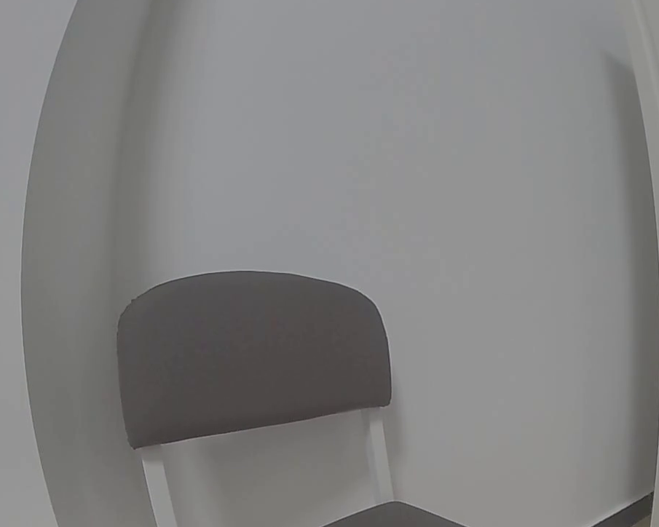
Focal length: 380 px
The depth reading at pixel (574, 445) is 74.4 cm.
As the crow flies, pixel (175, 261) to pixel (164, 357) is 24.5 cm.
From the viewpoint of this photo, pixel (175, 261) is 64.8 cm away.
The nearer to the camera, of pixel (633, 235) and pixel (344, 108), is pixel (344, 108).
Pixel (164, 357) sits 43.7 cm from the camera.
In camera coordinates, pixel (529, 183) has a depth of 82.7 cm.
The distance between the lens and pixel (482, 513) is 67.0 cm.
